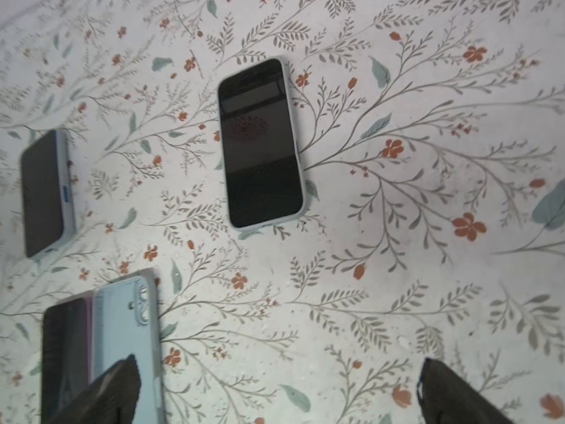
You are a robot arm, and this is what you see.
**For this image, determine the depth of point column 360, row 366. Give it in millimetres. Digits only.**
208

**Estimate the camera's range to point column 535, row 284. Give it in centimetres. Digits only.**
18

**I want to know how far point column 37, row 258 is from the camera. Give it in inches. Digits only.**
14

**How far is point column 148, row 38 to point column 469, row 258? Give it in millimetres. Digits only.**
407

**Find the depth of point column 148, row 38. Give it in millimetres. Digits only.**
360

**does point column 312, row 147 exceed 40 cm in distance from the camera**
No.

